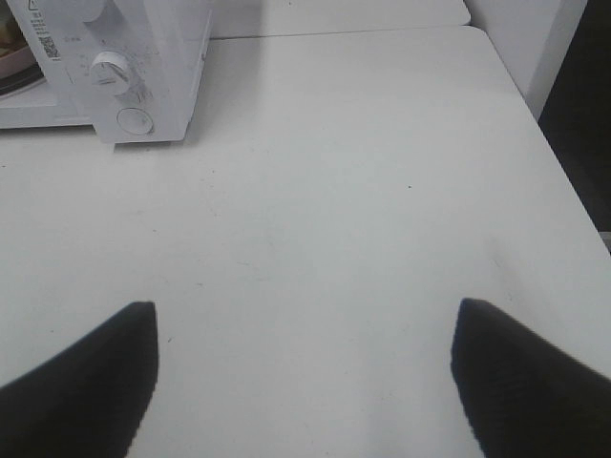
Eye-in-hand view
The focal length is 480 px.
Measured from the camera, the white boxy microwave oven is 0.457 m away.
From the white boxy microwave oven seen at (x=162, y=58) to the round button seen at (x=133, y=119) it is 0.082 m.
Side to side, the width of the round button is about 0.036 m.
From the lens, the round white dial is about 0.442 m away.
